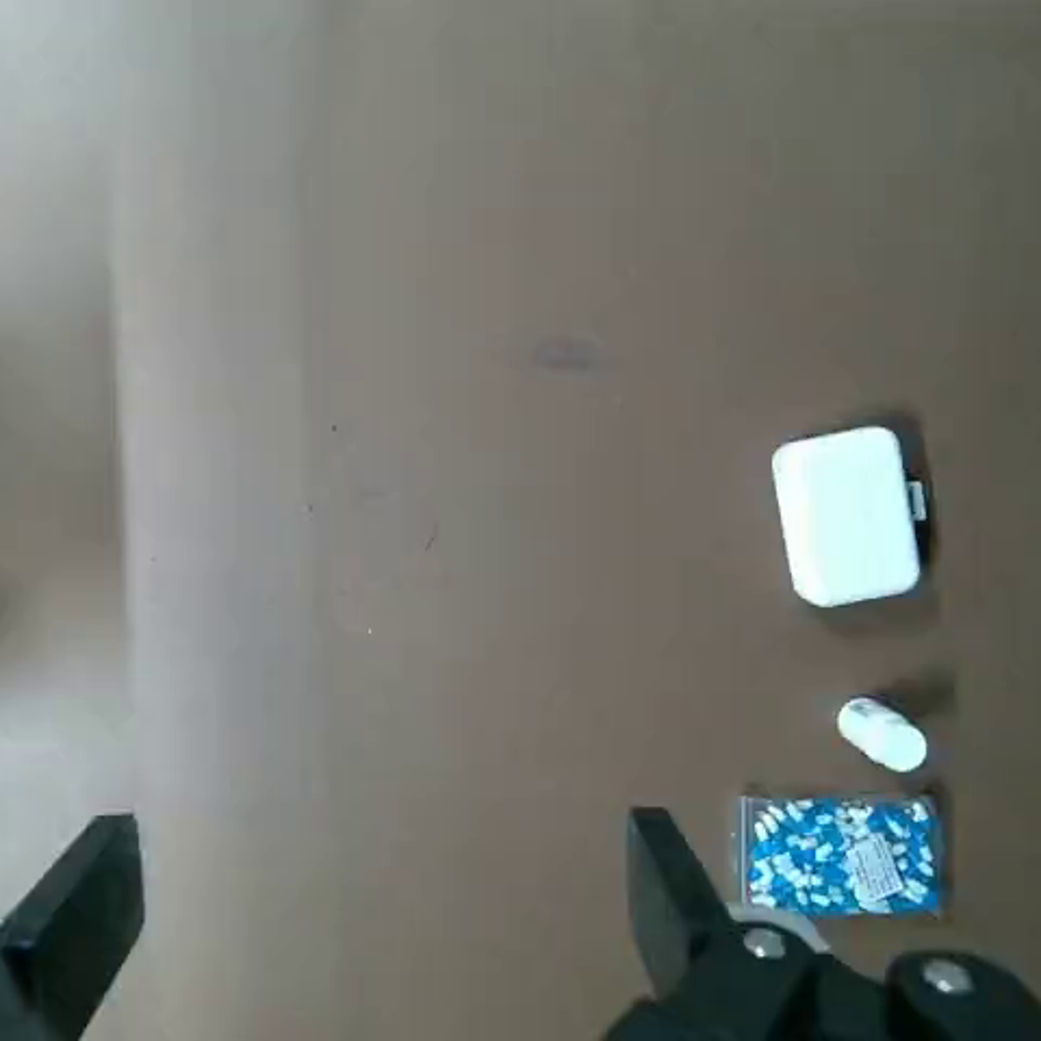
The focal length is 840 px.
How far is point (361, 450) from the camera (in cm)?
57.1
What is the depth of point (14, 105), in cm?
56.4
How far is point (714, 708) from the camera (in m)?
0.57
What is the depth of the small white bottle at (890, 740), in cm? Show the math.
Real span ≈ 6.0 cm
Edges: (844, 705), (920, 762)
Apparent span = sqrt((920 - 844)^2 + (762 - 705)^2) = 95 px
Distance from the camera = focal length * real span / apparent span = 840 * 6.0 / 95 = 53.1 cm
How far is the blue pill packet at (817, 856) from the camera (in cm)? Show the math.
Real span ≈ 13.5 cm
Edges: (742, 856), (942, 856)
Apparent span = 942 - 742 = 200 px
Distance from the camera = focal length * real span / apparent span = 840 * 13.5 / 200 = 56.7 cm
